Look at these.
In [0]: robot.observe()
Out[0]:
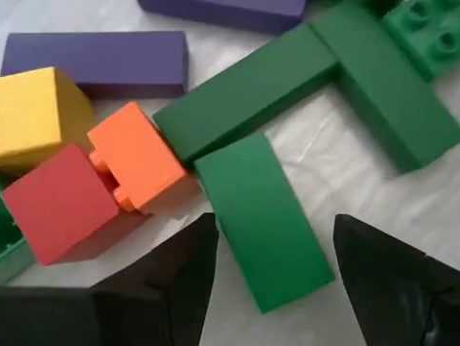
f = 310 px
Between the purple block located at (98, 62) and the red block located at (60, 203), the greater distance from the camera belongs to the purple block.
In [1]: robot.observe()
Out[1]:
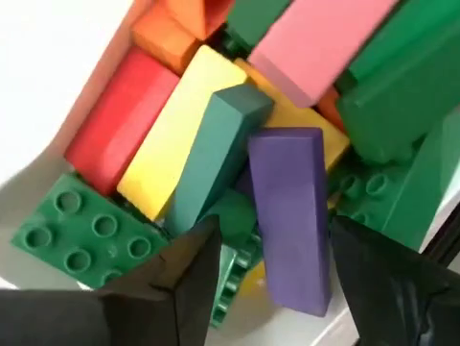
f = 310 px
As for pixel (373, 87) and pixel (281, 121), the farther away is pixel (281, 121).
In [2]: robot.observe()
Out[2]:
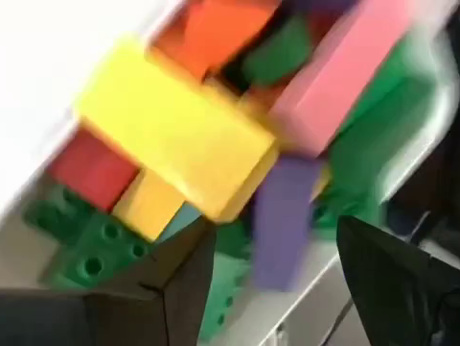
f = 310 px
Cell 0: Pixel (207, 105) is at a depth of 126 millimeters.
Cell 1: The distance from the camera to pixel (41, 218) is 121 millimeters.
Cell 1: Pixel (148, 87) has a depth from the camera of 136 millimeters.
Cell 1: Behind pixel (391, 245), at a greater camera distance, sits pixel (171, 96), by 55 millimeters.
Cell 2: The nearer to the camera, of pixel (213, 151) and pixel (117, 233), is pixel (213, 151).
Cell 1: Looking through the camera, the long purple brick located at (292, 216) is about 118 millimeters away.
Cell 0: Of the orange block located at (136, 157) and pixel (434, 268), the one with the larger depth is the orange block located at (136, 157).
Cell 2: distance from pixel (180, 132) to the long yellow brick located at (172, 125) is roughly 3 millimeters
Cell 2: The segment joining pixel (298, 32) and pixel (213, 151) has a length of 53 millimeters.
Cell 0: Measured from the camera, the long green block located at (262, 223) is 115 millimeters away.
